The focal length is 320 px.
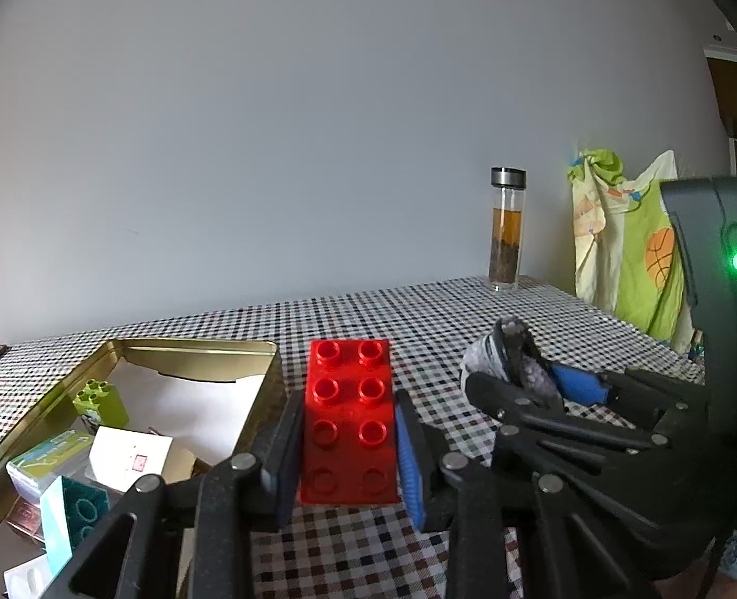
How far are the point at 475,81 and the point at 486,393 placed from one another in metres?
0.570

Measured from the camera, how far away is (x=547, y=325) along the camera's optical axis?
404 mm

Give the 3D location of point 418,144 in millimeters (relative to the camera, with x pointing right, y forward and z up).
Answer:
(84, 479, 254)

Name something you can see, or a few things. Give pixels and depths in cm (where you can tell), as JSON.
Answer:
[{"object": "teal brick", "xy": [79, 511]}, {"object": "red studded building brick", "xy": [348, 417], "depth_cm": 10.1}, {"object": "green brick", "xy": [100, 402], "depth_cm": 17.1}, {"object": "open gold tin", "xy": [232, 352], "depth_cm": 25.8}]

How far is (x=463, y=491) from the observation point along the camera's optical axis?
2.51 inches

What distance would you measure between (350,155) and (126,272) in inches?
15.40

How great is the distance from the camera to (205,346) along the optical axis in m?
0.259

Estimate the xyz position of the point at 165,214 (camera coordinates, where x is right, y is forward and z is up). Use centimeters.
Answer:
(-29.4, 39.1, 13.0)

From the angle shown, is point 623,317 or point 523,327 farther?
point 623,317

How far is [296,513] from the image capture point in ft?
0.517

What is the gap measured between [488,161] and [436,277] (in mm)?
244

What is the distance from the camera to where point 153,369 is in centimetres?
26.6

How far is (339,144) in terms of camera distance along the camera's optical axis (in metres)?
0.442

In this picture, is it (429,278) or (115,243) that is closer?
(115,243)

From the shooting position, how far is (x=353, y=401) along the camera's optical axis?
0.105m

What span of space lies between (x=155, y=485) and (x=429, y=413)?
0.735 feet

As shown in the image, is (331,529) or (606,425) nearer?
(606,425)

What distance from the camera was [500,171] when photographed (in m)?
0.475
